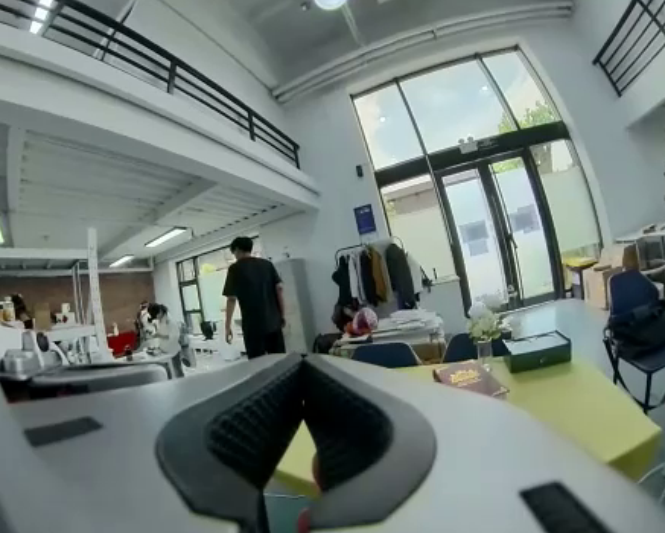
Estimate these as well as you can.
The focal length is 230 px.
the surface at (184, 334) range from camera:
3.0 m.
the surface at (282, 261) range from camera:
3.8 m.
the surface at (247, 165) range from camera:
2.2 m.
the surface at (187, 358) range from camera:
3.1 m.
the surface at (274, 220) range from camera:
4.2 m.
